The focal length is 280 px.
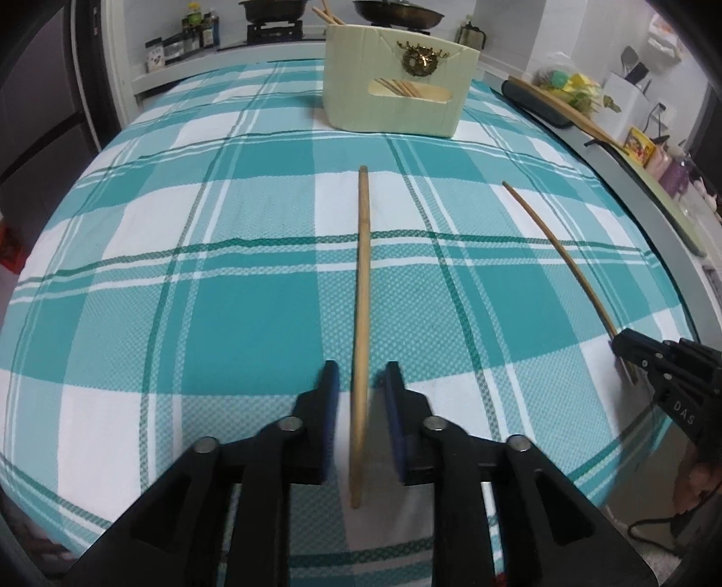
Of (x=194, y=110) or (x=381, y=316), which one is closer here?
(x=381, y=316)

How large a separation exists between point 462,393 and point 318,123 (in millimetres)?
304

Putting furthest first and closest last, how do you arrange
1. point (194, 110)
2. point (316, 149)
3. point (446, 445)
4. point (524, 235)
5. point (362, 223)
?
point (194, 110)
point (316, 149)
point (524, 235)
point (362, 223)
point (446, 445)

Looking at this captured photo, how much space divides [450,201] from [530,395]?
0.523ft

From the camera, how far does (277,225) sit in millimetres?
176

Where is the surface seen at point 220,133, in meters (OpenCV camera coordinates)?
(-0.161, -0.185, 0.253)

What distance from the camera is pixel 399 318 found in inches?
5.75

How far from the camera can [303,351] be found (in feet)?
0.426

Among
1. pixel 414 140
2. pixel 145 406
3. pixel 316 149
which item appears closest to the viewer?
pixel 145 406

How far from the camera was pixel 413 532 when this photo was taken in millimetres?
84

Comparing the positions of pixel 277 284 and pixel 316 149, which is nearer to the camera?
pixel 277 284

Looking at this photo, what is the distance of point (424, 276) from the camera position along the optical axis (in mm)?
163

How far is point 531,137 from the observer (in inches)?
14.66

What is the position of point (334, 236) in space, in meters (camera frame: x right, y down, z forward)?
(-0.017, -0.036, 0.175)

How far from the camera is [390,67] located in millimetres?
208

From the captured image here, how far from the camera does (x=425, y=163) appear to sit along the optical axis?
0.244 metres

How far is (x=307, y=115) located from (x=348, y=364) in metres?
0.305

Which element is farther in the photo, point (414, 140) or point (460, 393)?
point (414, 140)

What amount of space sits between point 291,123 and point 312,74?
0.958ft

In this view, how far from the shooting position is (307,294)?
5.85 inches

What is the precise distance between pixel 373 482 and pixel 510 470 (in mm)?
63

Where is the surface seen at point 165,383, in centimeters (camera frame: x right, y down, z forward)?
(-9.8, 4.5, 10.9)

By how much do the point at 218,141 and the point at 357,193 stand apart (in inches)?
7.12
